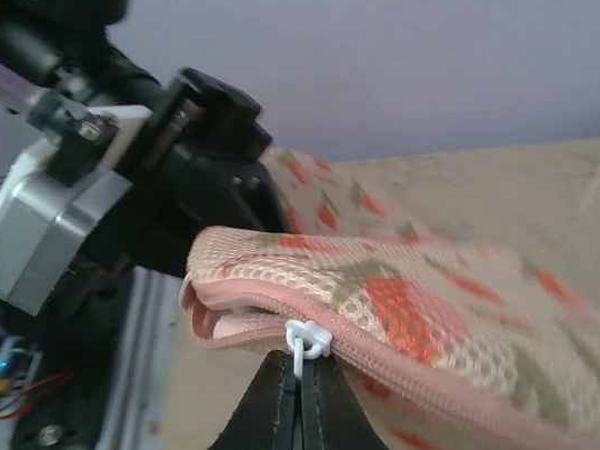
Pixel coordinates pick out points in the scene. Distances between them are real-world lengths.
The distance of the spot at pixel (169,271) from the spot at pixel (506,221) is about 18.0 inches.
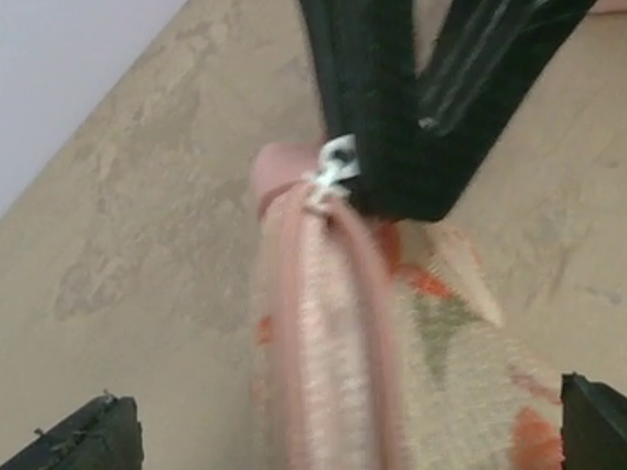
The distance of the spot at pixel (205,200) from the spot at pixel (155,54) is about 10.5 inches.
